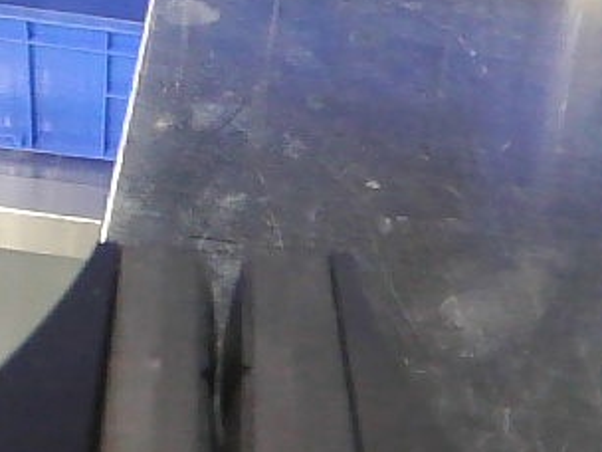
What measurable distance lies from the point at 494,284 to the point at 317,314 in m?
0.25

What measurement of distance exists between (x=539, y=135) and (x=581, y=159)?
1.7 cm

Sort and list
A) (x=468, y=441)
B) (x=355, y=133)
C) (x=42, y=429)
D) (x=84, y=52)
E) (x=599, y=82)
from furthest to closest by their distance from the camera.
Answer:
(x=84, y=52), (x=599, y=82), (x=355, y=133), (x=468, y=441), (x=42, y=429)

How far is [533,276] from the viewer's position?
34.8 centimetres

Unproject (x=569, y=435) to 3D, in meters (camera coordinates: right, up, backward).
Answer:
(0.079, -0.061, -0.314)

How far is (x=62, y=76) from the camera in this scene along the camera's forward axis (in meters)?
0.78

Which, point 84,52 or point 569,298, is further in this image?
point 84,52

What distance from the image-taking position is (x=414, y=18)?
0.42m

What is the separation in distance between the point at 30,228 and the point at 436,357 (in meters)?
0.57

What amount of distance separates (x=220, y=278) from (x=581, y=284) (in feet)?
0.40

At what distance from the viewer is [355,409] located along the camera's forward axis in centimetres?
9.2

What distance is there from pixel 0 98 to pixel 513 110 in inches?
21.05

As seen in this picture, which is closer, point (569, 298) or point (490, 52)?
point (569, 298)

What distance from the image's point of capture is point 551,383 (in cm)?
32.4

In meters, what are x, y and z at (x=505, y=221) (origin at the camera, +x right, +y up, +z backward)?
(0.072, 0.003, -0.361)

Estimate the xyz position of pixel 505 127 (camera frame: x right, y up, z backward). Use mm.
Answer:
(79, 39, -390)

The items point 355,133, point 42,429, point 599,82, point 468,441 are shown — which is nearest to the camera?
point 42,429

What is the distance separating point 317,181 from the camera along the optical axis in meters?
0.36

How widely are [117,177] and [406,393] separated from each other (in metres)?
0.26

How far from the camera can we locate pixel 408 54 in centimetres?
40.8

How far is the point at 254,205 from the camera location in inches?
13.66

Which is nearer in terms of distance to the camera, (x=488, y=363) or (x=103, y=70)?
(x=488, y=363)

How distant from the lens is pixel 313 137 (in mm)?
371
